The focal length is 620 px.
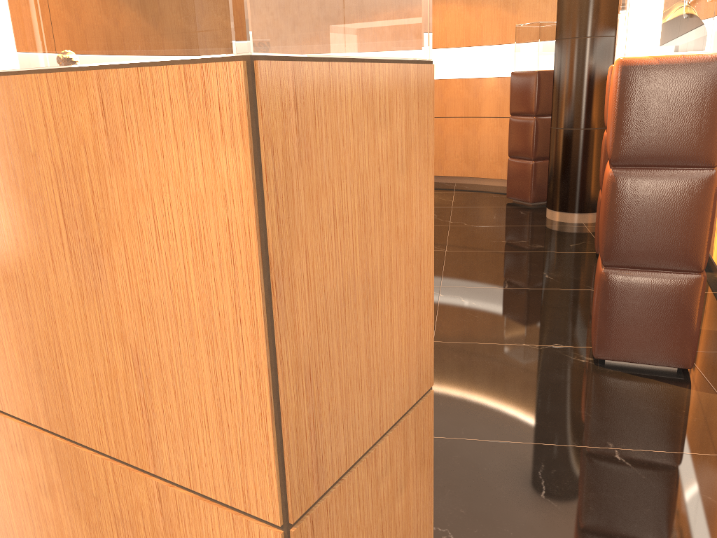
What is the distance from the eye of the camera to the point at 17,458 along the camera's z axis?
101cm

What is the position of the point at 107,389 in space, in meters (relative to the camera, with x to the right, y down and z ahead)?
(-0.33, 0.16, 0.82)

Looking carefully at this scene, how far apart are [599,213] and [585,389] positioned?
2410mm

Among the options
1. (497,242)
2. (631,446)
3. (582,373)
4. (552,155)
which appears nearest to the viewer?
(631,446)

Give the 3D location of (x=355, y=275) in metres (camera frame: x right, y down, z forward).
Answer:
(0.00, 0.01, 0.77)

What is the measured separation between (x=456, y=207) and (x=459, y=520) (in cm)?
550

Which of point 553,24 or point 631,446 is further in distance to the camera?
point 553,24

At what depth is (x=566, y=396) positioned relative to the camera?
289 centimetres

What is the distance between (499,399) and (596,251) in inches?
103

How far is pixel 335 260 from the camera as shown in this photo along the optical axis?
28.6 inches

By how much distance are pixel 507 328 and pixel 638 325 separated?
0.82m

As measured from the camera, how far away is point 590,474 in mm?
2314

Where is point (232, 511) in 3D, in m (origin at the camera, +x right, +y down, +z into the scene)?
(-0.15, 0.30, 0.76)

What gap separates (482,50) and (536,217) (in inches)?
114

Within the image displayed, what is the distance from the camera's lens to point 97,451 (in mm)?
886

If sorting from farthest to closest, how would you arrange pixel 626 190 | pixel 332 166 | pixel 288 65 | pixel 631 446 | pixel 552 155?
pixel 552 155 → pixel 626 190 → pixel 631 446 → pixel 332 166 → pixel 288 65

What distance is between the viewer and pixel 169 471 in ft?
2.62

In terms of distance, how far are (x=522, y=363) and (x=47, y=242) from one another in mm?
2789

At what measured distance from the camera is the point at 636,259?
9.73ft

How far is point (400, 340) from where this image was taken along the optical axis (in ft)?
2.97

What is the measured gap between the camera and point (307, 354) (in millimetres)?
699

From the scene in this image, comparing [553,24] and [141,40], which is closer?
[141,40]
